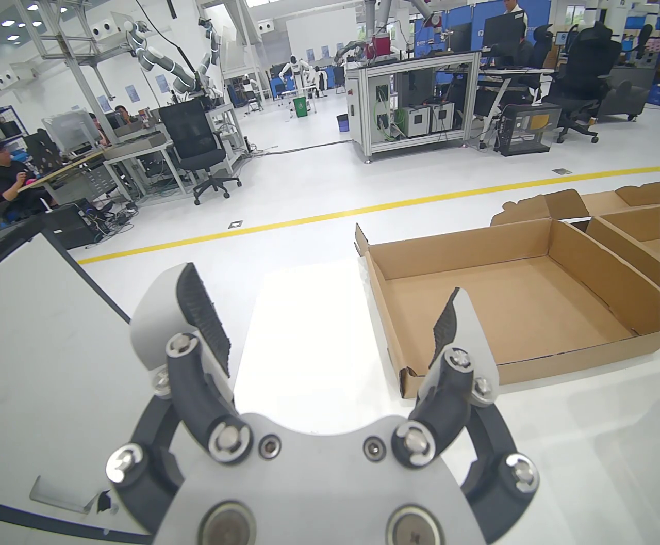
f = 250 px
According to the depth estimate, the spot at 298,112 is 19 feet from the camera.
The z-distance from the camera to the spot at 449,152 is 9 feet.
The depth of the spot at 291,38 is 17 feet.
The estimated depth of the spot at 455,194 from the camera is 7 feet.
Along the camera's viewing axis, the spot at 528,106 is 7 feet out.
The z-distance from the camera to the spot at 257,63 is 18 feet.
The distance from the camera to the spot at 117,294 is 6 feet.
